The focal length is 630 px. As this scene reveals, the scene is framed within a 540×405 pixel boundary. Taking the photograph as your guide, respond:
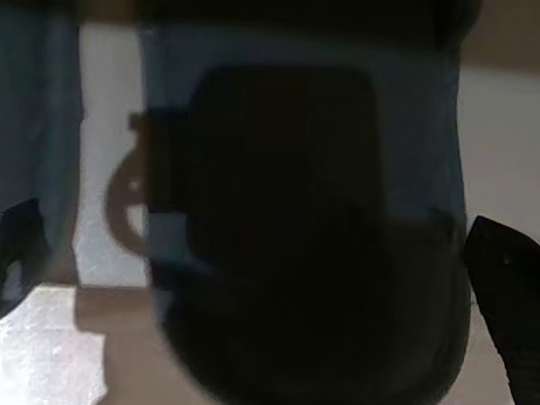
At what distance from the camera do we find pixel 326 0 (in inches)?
6.76

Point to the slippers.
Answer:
(310, 233)

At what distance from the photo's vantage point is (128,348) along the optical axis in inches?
8.97

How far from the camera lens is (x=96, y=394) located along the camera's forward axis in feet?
0.73

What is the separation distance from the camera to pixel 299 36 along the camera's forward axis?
0.17 m

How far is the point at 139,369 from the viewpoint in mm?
228

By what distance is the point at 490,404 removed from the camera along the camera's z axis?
26.3cm
